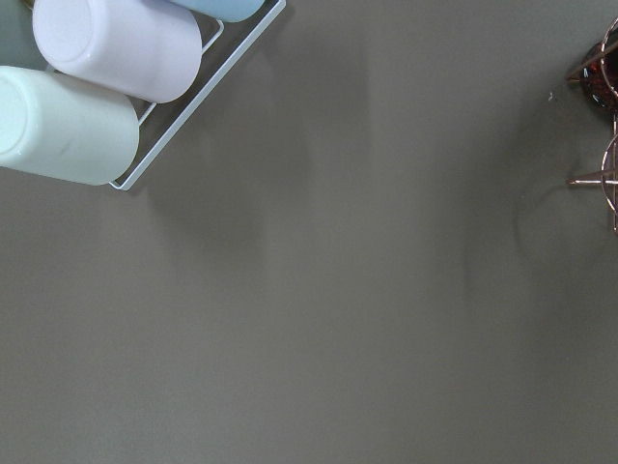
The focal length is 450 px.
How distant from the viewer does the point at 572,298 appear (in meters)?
0.387

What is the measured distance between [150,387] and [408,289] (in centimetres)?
25.2

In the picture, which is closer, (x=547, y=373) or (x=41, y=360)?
(x=547, y=373)

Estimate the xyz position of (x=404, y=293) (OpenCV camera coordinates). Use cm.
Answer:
(8.4, 5.2, 39.7)

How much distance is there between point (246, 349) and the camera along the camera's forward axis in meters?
0.406

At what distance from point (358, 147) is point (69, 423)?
14.55 inches

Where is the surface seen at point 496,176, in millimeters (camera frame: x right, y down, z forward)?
(163, -51, 392)

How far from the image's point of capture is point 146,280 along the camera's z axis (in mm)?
414

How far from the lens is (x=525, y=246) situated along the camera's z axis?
390 millimetres

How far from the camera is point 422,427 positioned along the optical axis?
0.395m

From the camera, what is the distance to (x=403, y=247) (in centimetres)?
39.7

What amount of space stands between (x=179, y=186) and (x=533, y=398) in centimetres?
36.6

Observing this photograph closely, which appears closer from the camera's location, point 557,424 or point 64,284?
point 557,424

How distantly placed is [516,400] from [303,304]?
202 mm

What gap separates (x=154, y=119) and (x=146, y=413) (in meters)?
0.270

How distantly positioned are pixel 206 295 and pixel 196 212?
0.250 feet

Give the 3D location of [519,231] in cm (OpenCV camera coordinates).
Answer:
(18.2, -0.3, 39.0)

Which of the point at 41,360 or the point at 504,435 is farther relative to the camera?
the point at 41,360

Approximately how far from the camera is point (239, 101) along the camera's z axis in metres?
0.409

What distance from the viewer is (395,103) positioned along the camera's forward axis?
39.8 cm

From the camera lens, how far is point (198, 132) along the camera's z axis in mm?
411
